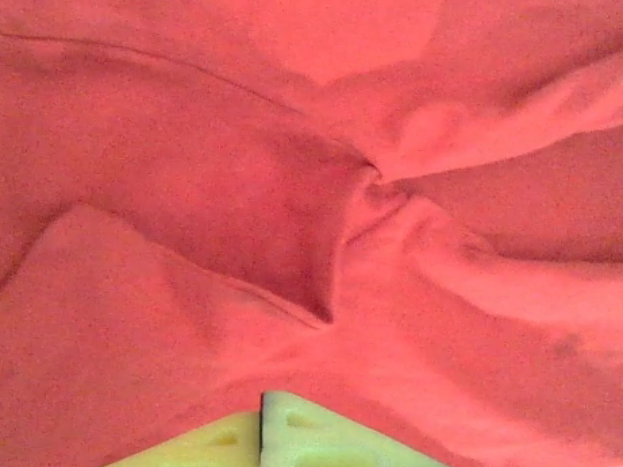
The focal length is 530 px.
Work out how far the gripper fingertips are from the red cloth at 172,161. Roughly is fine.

10 cm, roughly.

